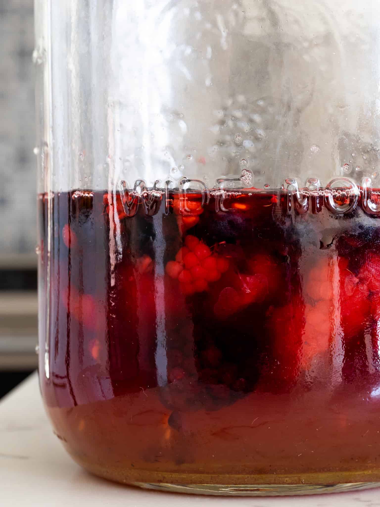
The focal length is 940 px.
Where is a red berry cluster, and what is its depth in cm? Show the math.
Location: (196, 266)
Edge pixels: (166, 272), (227, 259)
Apparent size = √((227 − 166)² + (272 − 259)²) = 62 px
Real size ≈ 1.5 cm
Distance = focal length × real size ÷ apparent size = 940 × 1.5 ÷ 62 = 22.7 cm
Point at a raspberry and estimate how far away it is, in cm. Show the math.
Location: (353, 299)
Edge pixels: (345, 258), (354, 335)
Apparent size = √((354 − 345)² + (335 − 258)²) = 78 px
Real size ≈ 1.8 cm
Distance = focal length × real size ÷ apparent size = 940 × 1.8 ÷ 78 = 21.7 cm
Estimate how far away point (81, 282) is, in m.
0.237
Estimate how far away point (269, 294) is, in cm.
22.0
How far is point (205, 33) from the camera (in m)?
0.230
